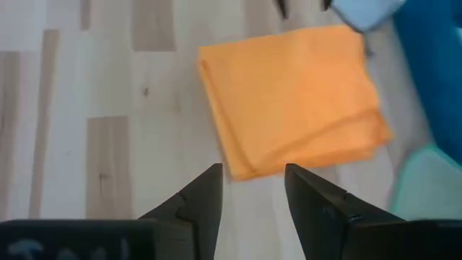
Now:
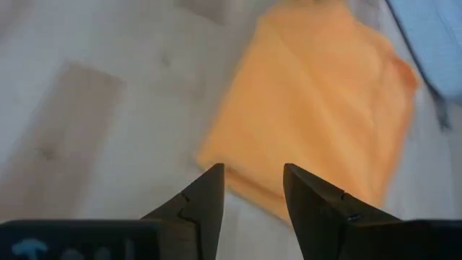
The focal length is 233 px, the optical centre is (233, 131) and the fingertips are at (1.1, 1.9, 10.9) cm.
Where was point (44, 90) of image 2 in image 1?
[84, 141]
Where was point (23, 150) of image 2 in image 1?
[89, 178]
